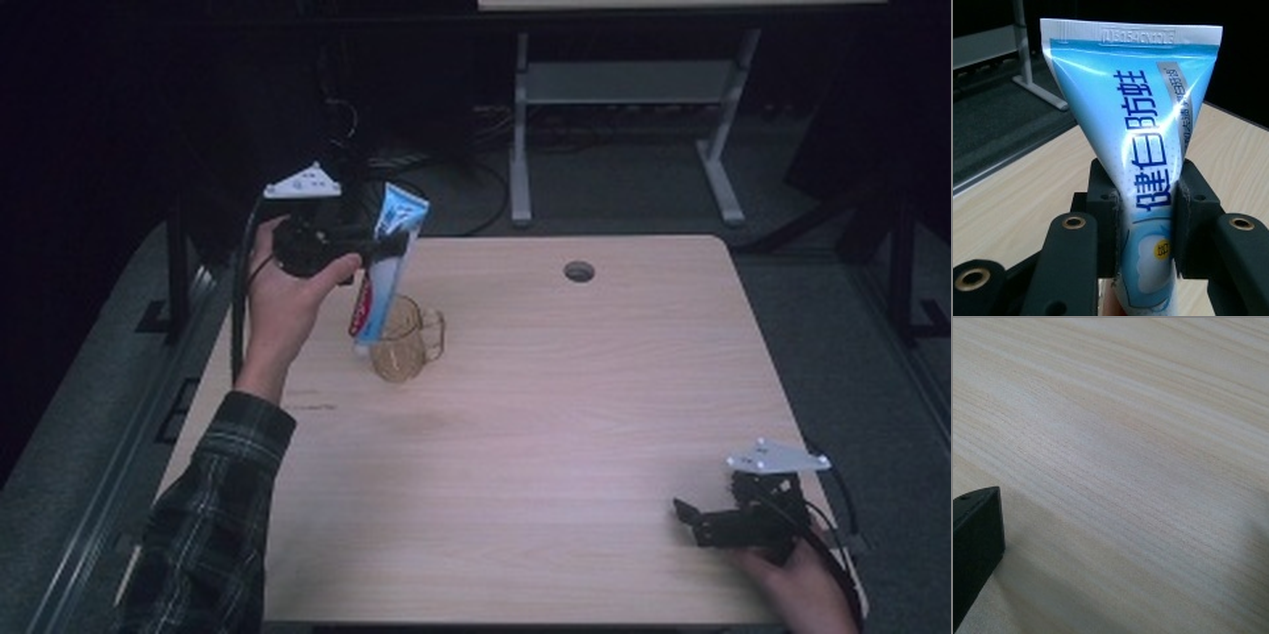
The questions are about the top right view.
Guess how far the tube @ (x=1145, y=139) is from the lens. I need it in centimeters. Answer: 8.6 centimeters
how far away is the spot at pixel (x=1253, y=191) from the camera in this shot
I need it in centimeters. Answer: 43.4 centimeters
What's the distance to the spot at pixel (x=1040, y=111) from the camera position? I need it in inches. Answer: 67.2 inches
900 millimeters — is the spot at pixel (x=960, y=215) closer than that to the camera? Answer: yes
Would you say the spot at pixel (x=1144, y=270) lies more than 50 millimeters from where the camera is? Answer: yes
